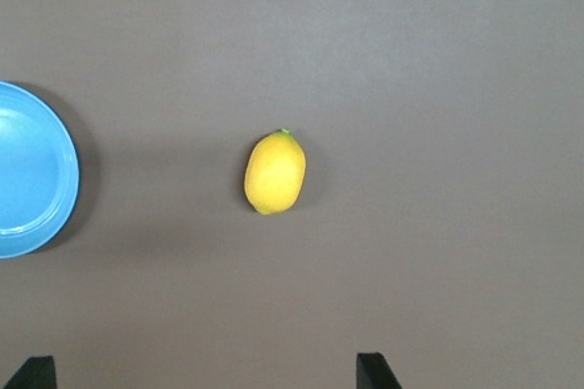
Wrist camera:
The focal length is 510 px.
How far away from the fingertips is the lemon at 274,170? About 34.4 cm
